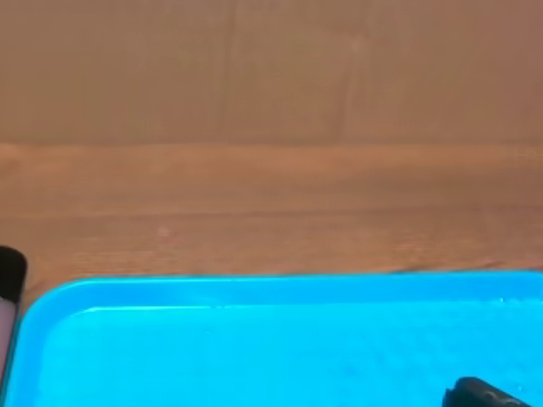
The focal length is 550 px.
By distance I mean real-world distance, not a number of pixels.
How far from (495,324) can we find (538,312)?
4.3cm

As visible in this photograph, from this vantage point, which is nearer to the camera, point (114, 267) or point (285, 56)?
point (114, 267)

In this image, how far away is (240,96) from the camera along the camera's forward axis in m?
0.622

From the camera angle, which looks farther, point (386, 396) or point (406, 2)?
point (406, 2)

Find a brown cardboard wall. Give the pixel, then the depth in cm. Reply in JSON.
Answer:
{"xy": [178, 22], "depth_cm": 56.4}

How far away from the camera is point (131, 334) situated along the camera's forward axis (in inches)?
13.18

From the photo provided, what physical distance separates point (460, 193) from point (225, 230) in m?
0.266

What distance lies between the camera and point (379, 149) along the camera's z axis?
26.70 inches

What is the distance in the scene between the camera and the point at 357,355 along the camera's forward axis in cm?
35.3

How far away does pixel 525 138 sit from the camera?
0.765m

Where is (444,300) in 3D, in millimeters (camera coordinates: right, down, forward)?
(123, 71, 421)

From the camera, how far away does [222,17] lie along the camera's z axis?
575mm

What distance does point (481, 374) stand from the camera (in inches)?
14.09

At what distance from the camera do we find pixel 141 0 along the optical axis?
21.37 inches

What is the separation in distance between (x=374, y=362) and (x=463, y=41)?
458 mm

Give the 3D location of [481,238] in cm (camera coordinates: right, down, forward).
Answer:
(18.3, 3.2, 51.9)

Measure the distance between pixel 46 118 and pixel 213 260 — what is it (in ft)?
0.918

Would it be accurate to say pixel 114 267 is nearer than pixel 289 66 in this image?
Yes
